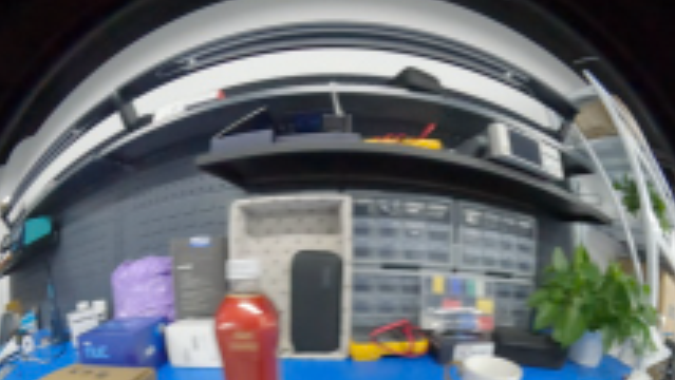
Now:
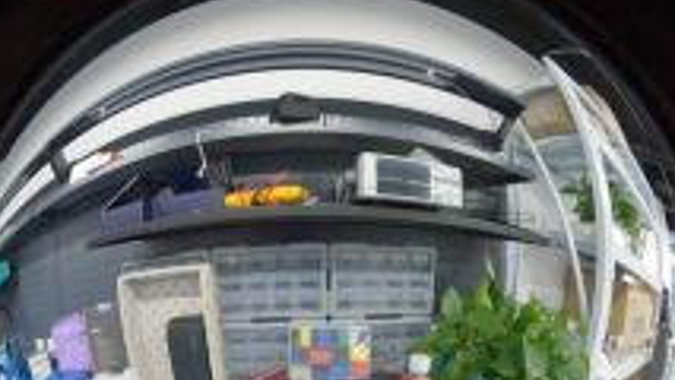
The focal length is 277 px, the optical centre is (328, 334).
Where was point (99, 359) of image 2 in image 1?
[183, 302]
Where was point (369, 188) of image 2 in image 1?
[504, 149]
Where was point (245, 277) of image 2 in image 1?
[378, 220]
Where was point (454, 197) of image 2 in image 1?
[557, 171]
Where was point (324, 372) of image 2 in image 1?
[454, 321]
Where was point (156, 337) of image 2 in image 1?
[265, 279]
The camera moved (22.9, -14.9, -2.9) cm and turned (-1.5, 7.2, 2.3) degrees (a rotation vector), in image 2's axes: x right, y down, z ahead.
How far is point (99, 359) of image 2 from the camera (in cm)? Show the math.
In image 1: (183, 302)
Lens distortion: too large to triangulate
Depth by eye: about 57.7 cm
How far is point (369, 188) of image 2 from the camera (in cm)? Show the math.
In image 1: (504, 149)
Lens distortion: too large to triangulate
Depth by eye: about 43.6 cm
